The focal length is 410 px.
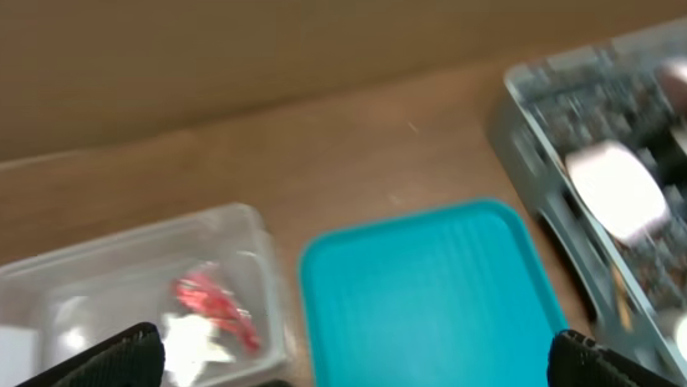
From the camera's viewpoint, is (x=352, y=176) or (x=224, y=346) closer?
(x=224, y=346)

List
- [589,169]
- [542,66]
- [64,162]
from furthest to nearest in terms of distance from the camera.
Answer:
1. [64,162]
2. [542,66]
3. [589,169]

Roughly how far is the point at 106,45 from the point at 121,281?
0.988ft

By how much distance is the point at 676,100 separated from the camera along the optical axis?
463mm

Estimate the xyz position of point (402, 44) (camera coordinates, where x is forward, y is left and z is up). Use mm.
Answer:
(609, -89, 224)

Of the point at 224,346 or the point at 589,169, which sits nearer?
the point at 589,169

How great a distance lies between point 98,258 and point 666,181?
708 mm

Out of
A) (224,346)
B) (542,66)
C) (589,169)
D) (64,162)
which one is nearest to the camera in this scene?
(589,169)

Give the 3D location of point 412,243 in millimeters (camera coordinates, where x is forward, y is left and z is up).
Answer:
(538, -93, -67)

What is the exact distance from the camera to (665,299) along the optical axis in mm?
456

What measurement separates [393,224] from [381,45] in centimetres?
26.8

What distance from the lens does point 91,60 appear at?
0.52 m

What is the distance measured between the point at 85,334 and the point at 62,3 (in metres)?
0.39

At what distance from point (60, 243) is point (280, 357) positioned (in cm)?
37.0

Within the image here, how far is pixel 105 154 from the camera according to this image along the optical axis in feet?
2.12

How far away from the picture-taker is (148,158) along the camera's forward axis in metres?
0.64

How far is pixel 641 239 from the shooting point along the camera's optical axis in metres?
0.49

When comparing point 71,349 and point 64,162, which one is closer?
point 71,349

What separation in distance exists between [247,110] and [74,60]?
23.4 cm

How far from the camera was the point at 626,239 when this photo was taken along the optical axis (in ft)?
1.42

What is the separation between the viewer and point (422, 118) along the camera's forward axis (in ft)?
2.07

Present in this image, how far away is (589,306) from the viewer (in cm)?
48.5

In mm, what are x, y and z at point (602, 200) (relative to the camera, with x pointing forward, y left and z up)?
(431, -285, -8)
